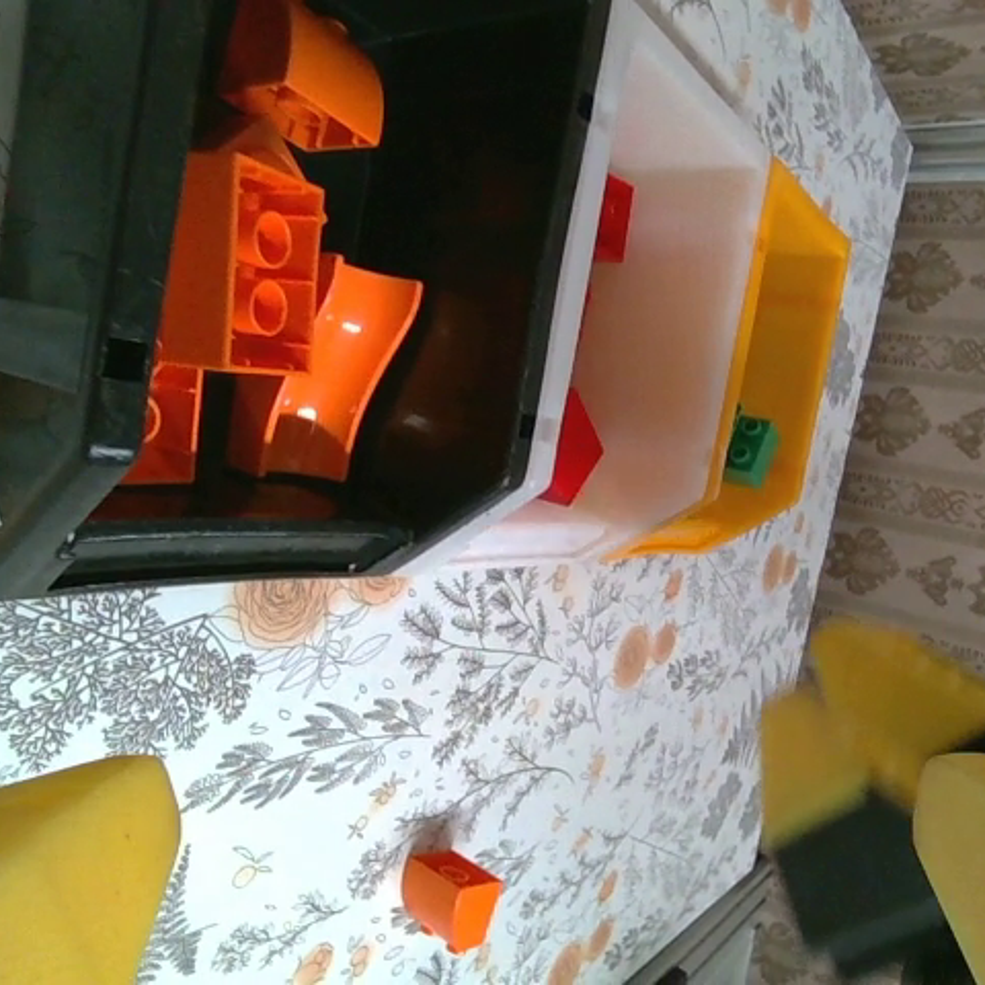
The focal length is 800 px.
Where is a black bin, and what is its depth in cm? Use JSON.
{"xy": [95, 265], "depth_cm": 13.2}
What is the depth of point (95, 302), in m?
0.13
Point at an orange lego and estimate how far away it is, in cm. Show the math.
Location: (450, 897)
Edges: (402, 877), (490, 921)
Size in pixels = sqrt((490 - 402)^2 + (921 - 877)^2) = 98 px
Actual size: about 4.3 cm
Distance from the camera = focal length * actual size / size in pixels = 800 * 4.3 / 98 = 35.1 cm
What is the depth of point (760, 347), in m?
0.43
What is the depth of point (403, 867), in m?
0.34
